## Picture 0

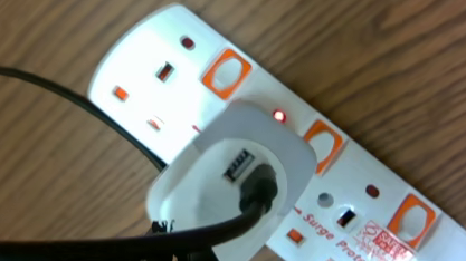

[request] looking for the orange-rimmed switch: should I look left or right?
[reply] right
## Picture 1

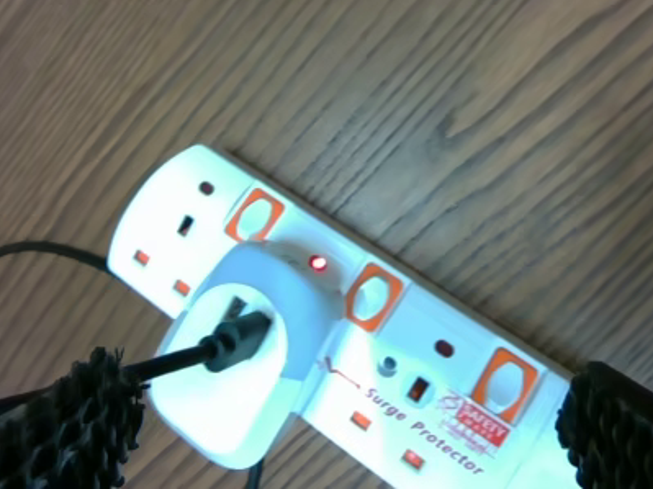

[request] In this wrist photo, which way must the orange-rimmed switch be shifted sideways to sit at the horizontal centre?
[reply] left
